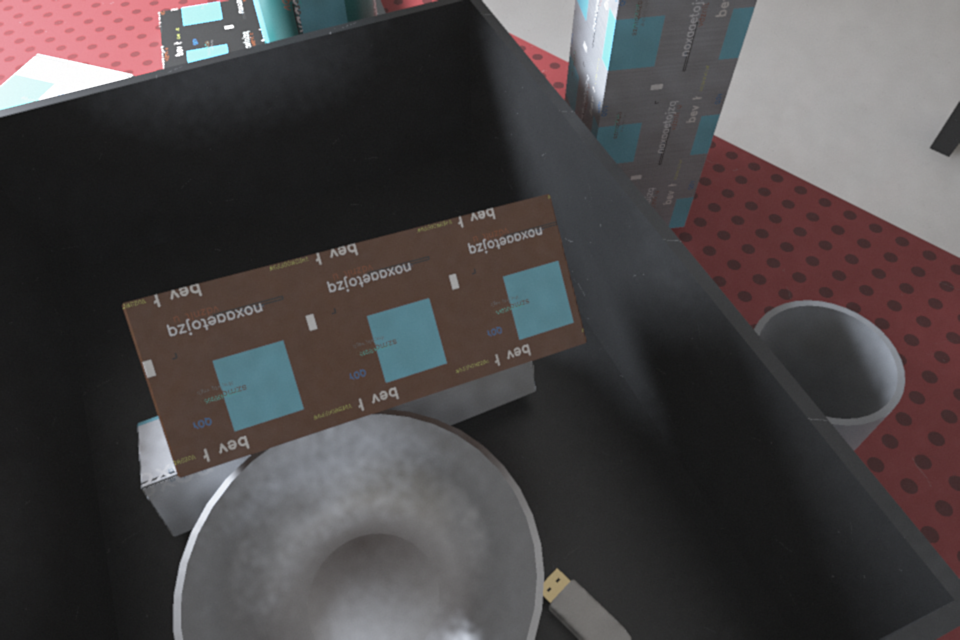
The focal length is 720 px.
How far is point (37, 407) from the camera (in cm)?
34.2
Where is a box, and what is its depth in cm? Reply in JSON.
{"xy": [352, 331], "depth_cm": 26.6}
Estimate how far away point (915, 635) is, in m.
0.227
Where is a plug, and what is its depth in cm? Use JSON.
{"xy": [580, 610], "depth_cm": 33.4}
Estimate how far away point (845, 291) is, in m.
0.462
